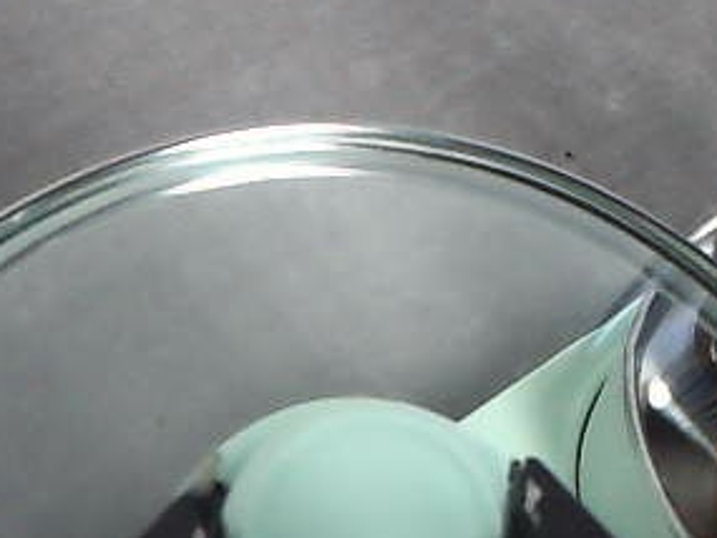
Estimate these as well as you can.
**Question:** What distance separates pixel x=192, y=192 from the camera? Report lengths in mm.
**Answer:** 174 millimetres

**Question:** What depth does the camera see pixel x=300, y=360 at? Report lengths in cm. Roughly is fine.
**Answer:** 48 centimetres

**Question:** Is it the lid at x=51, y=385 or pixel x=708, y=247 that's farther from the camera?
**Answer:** The lid at x=51, y=385

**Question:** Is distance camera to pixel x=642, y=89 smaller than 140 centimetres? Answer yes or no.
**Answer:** Yes

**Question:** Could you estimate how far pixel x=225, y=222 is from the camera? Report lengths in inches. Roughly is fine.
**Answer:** 20 inches

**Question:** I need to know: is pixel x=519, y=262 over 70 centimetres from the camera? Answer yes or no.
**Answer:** No

